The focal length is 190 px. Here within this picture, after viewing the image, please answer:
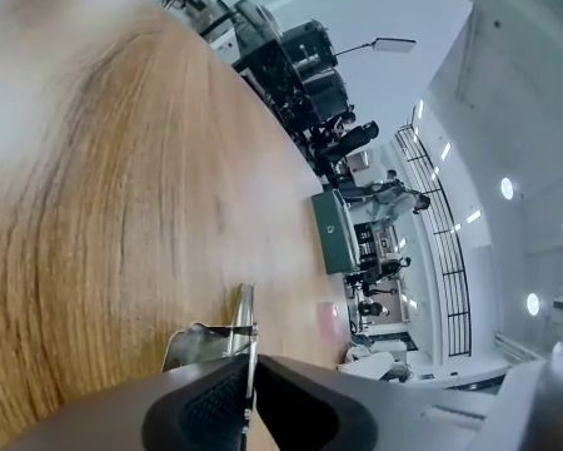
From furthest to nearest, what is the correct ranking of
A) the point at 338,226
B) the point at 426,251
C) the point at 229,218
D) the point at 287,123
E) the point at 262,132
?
the point at 426,251 > the point at 287,123 > the point at 338,226 > the point at 262,132 > the point at 229,218

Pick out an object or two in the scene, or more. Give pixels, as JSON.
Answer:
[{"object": "metal strip", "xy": [248, 320]}]

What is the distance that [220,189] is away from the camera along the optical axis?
18.7 cm

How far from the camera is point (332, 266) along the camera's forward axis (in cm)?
50.9

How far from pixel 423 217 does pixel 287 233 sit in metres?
6.541

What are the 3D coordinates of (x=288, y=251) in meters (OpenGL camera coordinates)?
(0.011, -0.041, -0.302)

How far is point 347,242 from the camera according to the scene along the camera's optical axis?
510 mm

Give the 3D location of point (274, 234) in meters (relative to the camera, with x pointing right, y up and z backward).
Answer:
(-0.010, -0.013, -0.272)

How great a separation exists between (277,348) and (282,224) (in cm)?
18.5

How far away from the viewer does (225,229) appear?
0.571 ft

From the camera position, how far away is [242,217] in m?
0.207

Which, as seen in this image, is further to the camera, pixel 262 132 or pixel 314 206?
pixel 314 206

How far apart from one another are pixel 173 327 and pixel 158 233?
2.54 inches

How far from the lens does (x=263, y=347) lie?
6.71 inches

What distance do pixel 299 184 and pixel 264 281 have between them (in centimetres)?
33.9

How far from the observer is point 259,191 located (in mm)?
269

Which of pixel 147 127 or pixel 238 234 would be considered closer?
pixel 147 127

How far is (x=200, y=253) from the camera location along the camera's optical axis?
13.6cm
